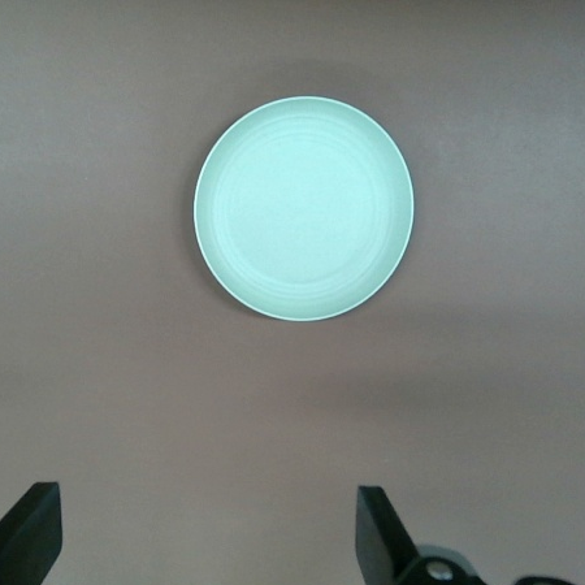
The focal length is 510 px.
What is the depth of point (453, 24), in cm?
50.1
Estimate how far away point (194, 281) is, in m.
0.550
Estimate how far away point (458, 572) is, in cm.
10.3
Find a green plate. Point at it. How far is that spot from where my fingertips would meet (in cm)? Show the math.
Where the fingertips would meet: at (213, 497), depth ≈ 16.4 cm
Green plate: at (304, 195), depth ≈ 53.0 cm
Forward = object depth - fingertip depth = 53.0 - 16.4 = 36.6 cm
Right of the fingertips ≈ 7.2 cm
Down from the fingertips ≈ -18.4 cm
Straight-line distance = sqrt(forward^2 + right^2 + down^2) = sqrt(36.6^2 + 7.2^2 + (-18.4)^2) = 41.6 cm
